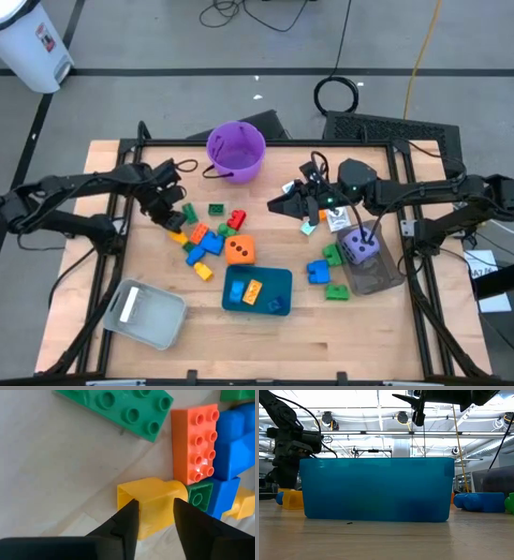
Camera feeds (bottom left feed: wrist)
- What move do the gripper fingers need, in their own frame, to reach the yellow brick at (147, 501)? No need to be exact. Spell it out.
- One centimetre left, one centimetre up, one centimetre back
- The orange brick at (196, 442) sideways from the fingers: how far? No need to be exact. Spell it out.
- Three centimetres right
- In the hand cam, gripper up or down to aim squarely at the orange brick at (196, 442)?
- Up
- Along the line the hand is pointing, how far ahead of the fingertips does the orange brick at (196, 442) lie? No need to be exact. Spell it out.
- Two centimetres
